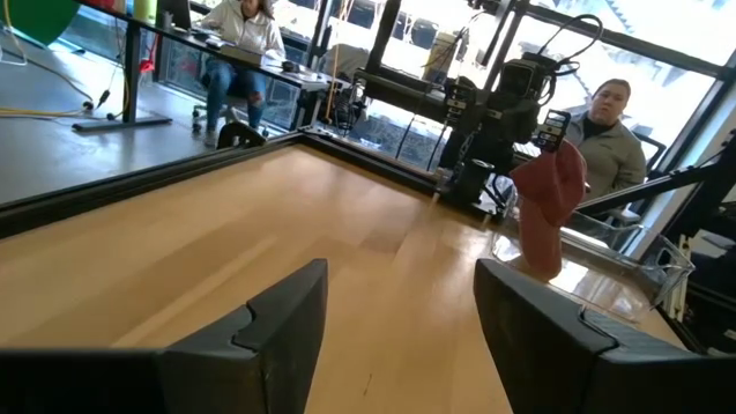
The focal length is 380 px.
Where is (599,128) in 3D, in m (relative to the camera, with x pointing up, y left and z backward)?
(0.448, -1.327, -2.126)

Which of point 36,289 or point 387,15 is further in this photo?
point 387,15

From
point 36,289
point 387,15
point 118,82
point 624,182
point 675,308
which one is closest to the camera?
point 36,289

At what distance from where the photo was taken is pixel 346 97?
2.392m

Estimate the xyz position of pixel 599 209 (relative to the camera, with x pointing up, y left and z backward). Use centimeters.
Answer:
(-0.5, -43.0, -68.8)

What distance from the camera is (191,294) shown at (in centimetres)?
32.1

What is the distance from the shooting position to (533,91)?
55.1 centimetres

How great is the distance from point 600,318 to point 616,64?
376.6cm

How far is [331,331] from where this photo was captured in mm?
336

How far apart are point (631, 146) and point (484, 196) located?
181.9cm

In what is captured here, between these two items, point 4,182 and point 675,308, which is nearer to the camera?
point 675,308

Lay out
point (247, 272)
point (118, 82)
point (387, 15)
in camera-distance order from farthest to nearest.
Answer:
1. point (118, 82)
2. point (387, 15)
3. point (247, 272)

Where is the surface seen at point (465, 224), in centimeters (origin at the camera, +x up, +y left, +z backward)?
(-3.3, -17.9, -68.9)

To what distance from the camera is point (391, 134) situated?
281.2cm

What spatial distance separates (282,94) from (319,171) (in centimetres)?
265.5

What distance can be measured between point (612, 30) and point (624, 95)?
4.607 ft

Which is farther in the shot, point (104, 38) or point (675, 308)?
point (104, 38)

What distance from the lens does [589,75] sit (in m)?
3.103

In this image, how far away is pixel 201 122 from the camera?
3.223m

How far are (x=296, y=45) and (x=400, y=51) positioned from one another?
8.224 feet

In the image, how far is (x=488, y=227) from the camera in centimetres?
72.4

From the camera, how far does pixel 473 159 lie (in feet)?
2.343

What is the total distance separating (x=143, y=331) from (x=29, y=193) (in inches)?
79.71
